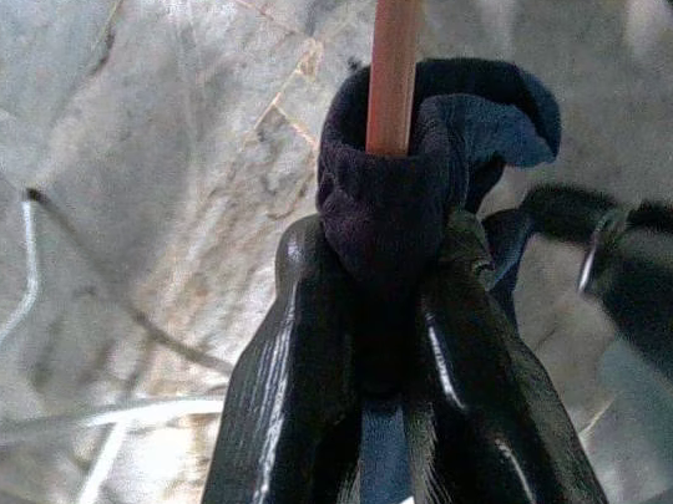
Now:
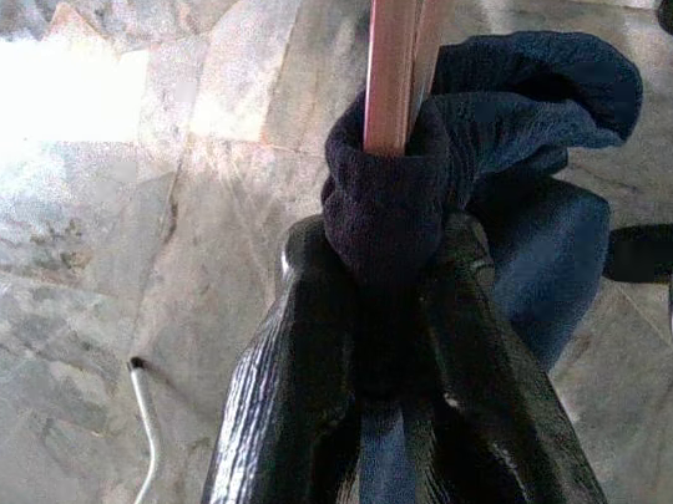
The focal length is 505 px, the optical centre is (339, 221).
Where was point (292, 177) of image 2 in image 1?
[249, 40]
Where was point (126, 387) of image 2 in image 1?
[15, 217]
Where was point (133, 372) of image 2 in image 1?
[27, 204]
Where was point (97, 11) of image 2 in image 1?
out of view
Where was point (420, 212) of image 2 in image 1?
on the gripper
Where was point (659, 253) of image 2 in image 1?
[582, 215]
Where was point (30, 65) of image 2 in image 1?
out of view
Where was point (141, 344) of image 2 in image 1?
[41, 176]
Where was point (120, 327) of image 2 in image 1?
[21, 153]
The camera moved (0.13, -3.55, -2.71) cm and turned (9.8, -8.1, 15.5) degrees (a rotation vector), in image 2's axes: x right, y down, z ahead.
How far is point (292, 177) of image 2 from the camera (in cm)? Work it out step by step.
Match in image 1: (249, 40)
Lens distortion: small
With the camera's turn undone = (249, 40) rotated by (-9.8, 8.1, -15.5) degrees = (292, 153)
Shift in y = 153 - 177 = -24 px
Pixels from centre = 153 - 221 = -68 px
Depth = (focal length × move down - pixels from centre × move ahead) / shift = (505 × (-3.55) - (-68) × (-2.71)) / (-24) = (-1792.75 - 184.28) / (-24) = -1977.03 / (-24) = 82.4 cm
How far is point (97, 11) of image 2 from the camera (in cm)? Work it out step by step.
Match in image 1: out of view, so can't triangulate
Depth ≈ 96.7 cm
